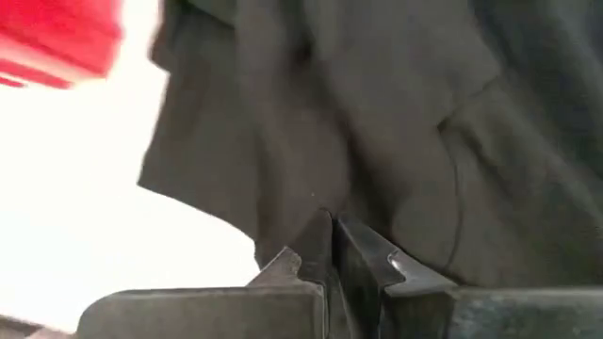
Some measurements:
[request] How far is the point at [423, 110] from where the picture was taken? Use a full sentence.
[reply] The camera sees the point at [423, 110] at a depth of 186 millimetres.
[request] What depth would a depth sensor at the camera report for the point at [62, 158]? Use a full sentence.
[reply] The z-distance from the camera to the point at [62, 158] is 215 millimetres.
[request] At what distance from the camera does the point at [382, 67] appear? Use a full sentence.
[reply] The distance from the camera to the point at [382, 67] is 190 millimetres.
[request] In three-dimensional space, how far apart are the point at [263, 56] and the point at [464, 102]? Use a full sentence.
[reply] A straight line from the point at [263, 56] to the point at [464, 102] would be 129 millimetres long.
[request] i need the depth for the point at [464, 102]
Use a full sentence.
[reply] Relative to the camera, the point at [464, 102] sits at a depth of 186 millimetres.
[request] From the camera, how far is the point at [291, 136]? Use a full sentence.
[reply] The point at [291, 136] lies at roughly 196 millimetres from the camera.
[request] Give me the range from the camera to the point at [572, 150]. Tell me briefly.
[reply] The point at [572, 150] is at a depth of 183 millimetres.
